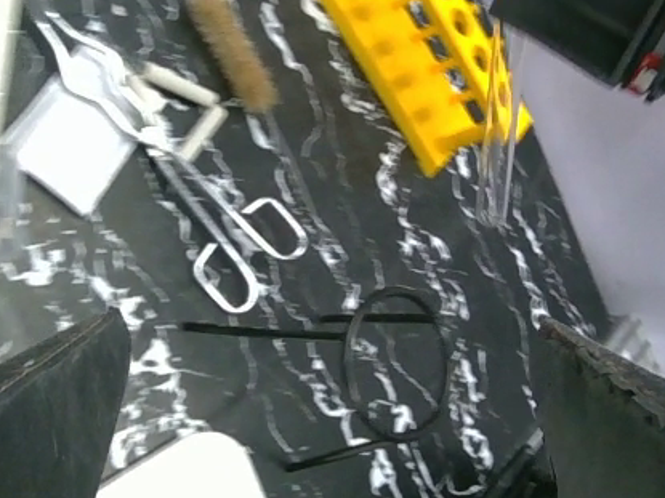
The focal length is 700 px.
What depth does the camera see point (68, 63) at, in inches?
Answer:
15.8 in
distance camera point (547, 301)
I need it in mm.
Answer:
690 mm
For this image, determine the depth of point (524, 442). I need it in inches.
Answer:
24.6 in
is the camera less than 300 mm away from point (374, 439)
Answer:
no
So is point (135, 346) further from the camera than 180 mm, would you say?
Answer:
yes
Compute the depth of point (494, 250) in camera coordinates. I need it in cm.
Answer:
64.7 cm
